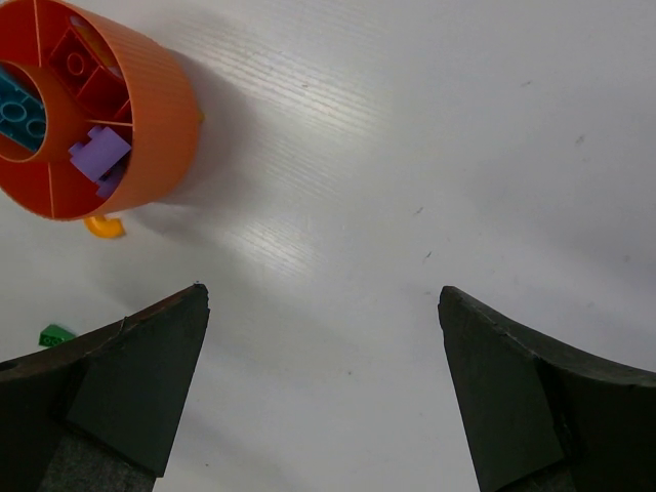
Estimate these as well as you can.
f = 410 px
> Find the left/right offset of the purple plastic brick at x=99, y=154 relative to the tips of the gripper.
Left: 142 mm
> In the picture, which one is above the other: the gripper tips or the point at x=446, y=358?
The gripper tips
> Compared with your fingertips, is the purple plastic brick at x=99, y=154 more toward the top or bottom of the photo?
Top
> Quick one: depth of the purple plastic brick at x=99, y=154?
About 249 mm
